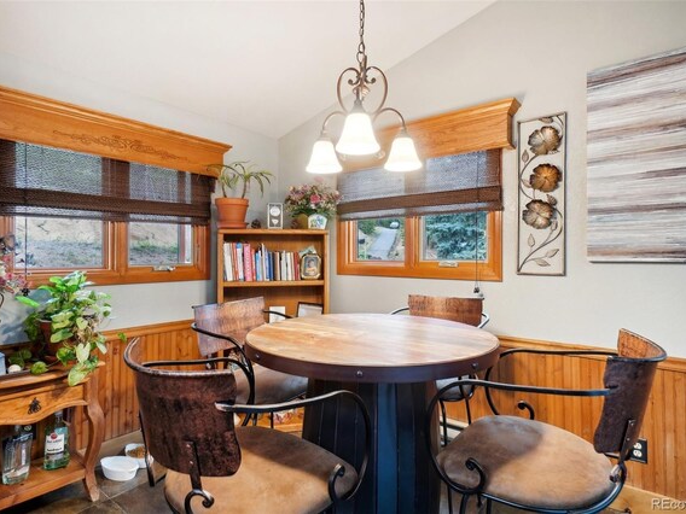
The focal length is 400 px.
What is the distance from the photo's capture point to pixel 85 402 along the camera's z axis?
2.09 metres

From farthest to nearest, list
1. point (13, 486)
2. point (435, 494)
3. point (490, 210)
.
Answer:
point (490, 210)
point (13, 486)
point (435, 494)

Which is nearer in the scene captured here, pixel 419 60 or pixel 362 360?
pixel 362 360

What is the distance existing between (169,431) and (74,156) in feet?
6.93

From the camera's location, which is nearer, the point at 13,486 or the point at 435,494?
the point at 435,494

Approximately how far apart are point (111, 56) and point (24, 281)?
4.44ft

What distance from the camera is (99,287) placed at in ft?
8.25

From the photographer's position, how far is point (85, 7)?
80.1 inches

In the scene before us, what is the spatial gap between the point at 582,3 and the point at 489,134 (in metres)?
0.81

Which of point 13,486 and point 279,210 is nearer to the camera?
point 13,486

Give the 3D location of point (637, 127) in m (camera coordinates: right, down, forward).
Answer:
(1.49, -0.66, 2.04)

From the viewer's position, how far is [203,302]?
311 centimetres

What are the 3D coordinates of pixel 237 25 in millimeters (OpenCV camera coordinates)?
(-617, -1351, 2359)

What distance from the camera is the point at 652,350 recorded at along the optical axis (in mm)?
1253

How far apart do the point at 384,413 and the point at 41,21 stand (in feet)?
8.20

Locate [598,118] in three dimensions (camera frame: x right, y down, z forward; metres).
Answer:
(1.36, -0.74, 2.15)

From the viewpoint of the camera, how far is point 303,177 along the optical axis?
3.50 metres

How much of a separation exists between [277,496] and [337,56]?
2.64 metres

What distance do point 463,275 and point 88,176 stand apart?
2.45 meters

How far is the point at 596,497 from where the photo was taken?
1150 mm

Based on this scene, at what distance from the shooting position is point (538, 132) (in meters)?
2.37

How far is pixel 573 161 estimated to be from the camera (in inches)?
89.0

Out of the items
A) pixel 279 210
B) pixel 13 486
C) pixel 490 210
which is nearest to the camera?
pixel 13 486
